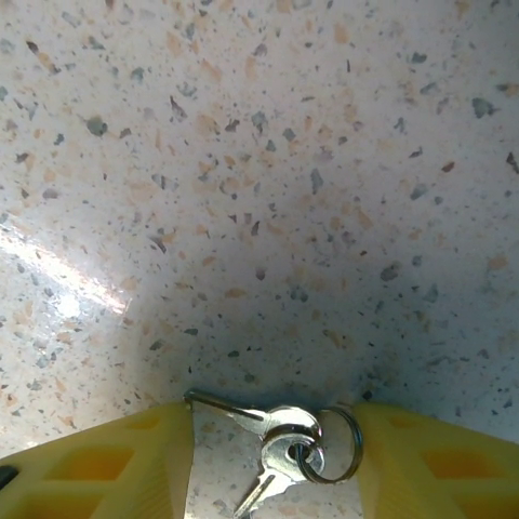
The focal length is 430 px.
How much space is there between your fingertips and the key at pixel (269, 476)?
=> Measured from the fingertips, the key at pixel (269, 476) is 14 millimetres away.
